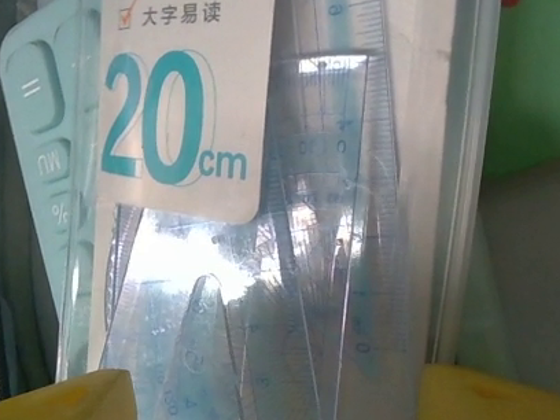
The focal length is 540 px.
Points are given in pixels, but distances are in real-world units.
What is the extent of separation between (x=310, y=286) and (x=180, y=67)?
0.045m

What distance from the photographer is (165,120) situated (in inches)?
3.89

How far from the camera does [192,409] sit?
0.099m

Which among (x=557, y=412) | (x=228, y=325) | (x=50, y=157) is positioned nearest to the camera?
(x=557, y=412)

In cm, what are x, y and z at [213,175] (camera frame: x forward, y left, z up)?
(9.5, 1.2, 0.6)

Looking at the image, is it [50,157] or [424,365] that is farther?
[50,157]

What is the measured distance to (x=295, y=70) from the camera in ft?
0.295

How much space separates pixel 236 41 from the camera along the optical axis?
0.092m

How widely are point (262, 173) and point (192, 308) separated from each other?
1.09 inches

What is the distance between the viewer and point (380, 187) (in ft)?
0.290

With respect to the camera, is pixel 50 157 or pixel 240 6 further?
pixel 50 157

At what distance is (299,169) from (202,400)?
45 millimetres

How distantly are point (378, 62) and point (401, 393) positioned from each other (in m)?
0.054

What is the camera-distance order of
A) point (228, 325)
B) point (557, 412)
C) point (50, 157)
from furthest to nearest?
point (50, 157) > point (228, 325) > point (557, 412)

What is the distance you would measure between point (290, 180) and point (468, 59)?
3.4 cm

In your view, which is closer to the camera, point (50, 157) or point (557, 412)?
point (557, 412)

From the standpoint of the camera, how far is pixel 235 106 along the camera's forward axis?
0.093 m

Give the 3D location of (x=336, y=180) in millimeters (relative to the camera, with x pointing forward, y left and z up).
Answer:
(90, -9, 5)

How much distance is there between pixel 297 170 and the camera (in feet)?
0.299

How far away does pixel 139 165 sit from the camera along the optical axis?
0.102 metres

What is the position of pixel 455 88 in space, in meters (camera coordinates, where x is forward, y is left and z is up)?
(0.083, -0.027, 0.019)

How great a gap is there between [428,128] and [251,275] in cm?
3.8

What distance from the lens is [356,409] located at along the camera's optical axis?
92 millimetres
